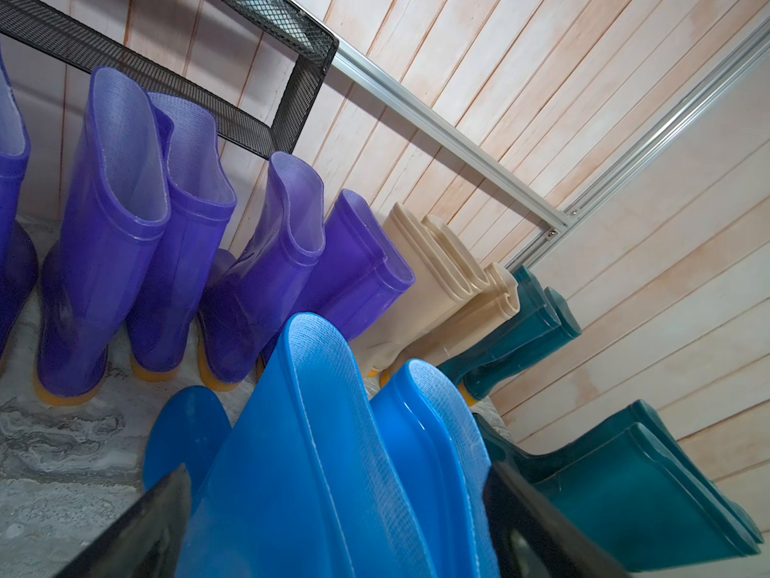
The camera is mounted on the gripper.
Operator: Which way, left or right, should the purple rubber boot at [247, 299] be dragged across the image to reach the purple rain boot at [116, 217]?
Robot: left
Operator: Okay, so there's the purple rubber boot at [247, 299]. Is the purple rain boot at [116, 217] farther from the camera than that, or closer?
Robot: closer
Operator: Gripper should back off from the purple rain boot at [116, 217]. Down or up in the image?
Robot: down
